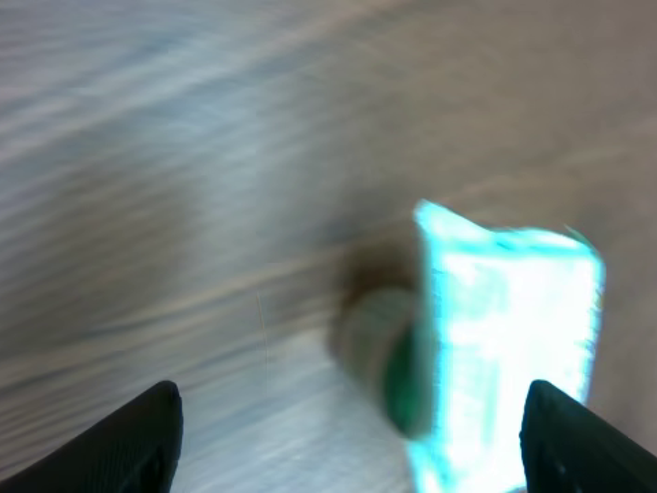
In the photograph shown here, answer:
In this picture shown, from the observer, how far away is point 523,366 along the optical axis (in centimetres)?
16.5

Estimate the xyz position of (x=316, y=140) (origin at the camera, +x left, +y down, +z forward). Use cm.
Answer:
(0.6, -5.7, 24.0)

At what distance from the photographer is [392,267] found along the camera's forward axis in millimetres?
265

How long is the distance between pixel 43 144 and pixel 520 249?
204mm

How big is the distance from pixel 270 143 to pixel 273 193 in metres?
0.026

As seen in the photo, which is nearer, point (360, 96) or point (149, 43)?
point (149, 43)

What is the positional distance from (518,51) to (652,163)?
0.155 m

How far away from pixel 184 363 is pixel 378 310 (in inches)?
4.09

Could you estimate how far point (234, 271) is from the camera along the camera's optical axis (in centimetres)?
23.4

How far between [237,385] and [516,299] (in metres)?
0.155

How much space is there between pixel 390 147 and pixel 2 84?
18.5cm

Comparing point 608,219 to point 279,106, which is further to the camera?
point 608,219

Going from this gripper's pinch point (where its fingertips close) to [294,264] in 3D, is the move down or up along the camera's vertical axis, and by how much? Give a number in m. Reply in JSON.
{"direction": "up", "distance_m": 0.024}

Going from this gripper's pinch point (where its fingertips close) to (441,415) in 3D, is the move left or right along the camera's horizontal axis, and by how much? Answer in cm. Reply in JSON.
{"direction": "right", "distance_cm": 3.9}

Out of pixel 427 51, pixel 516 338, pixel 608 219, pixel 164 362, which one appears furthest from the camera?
pixel 608 219

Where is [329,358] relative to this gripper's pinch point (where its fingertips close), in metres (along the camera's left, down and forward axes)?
(0.002, 0.031, 0.164)

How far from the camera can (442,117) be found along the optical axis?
26.4 cm

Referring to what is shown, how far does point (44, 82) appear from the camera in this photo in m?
0.195

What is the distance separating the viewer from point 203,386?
0.236 m

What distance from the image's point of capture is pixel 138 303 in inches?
8.65

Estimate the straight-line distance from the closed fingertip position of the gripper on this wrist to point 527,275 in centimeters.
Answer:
9.7

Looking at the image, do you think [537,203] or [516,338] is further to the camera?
[537,203]

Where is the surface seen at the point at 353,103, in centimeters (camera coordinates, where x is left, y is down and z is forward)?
(-1.4, -7.9, 24.4)

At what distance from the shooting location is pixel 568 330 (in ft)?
0.549

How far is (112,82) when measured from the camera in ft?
0.669

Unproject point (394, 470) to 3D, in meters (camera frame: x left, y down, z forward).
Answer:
(-0.043, 0.145, 0.285)

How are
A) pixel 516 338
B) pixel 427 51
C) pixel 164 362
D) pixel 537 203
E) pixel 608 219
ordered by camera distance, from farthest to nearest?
pixel 608 219 → pixel 537 203 → pixel 427 51 → pixel 164 362 → pixel 516 338
